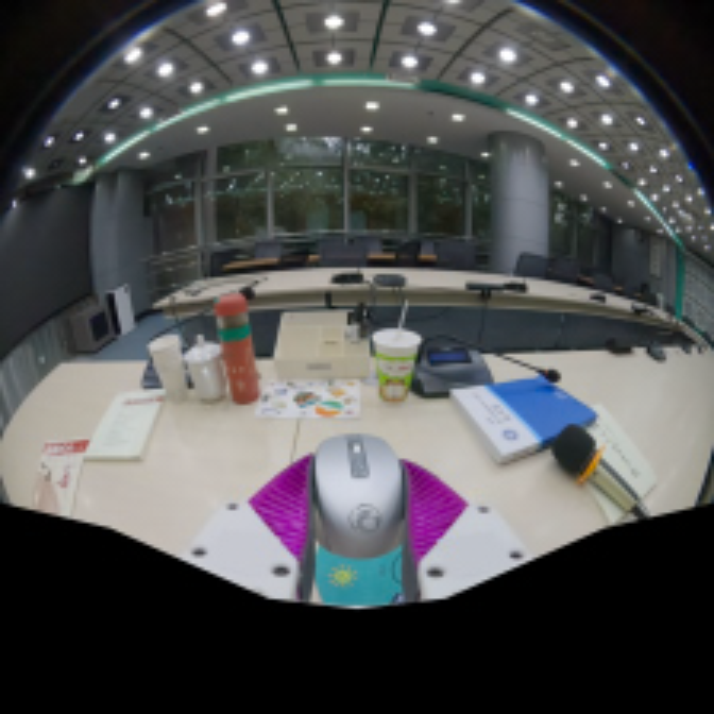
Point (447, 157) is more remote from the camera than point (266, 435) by 3.9 metres.
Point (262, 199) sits 4.3 metres from the camera.
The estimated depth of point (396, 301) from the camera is 1.7 metres.
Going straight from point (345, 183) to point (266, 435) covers 5.2 metres.
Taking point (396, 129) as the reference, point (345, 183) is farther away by 1.0 metres.
